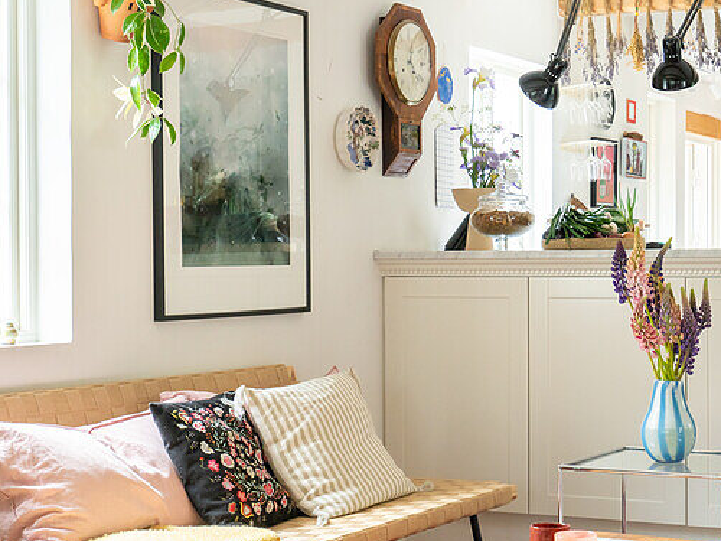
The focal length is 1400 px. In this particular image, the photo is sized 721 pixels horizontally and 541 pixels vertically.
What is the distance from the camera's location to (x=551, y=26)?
736 cm

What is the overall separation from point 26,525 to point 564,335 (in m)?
2.40

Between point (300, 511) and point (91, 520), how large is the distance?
0.85 m

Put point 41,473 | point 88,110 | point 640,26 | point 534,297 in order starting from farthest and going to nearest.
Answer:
1. point 640,26
2. point 534,297
3. point 88,110
4. point 41,473

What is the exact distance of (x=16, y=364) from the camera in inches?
162

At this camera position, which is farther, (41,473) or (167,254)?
(167,254)

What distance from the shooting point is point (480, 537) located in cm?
493

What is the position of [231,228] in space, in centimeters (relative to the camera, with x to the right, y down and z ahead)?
(-44, -14, 495)

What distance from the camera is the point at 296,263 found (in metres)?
5.28

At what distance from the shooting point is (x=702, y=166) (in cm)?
964

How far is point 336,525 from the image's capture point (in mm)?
4118

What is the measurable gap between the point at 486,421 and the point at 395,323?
1.90 feet

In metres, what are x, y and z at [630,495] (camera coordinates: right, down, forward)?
(1.02, 0.85, 5.19)

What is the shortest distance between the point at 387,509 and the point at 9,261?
4.46 ft

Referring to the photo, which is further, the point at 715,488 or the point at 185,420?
the point at 715,488

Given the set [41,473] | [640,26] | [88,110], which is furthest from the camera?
[640,26]

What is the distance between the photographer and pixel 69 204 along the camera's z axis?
429 centimetres

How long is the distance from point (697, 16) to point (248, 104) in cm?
190

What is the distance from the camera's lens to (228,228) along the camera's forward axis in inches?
194

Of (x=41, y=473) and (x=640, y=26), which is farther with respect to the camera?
(x=640, y=26)

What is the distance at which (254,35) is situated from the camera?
5060mm

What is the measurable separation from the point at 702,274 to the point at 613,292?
367 millimetres

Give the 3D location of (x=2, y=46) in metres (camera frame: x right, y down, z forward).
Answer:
(-1.04, -0.65, 4.29)
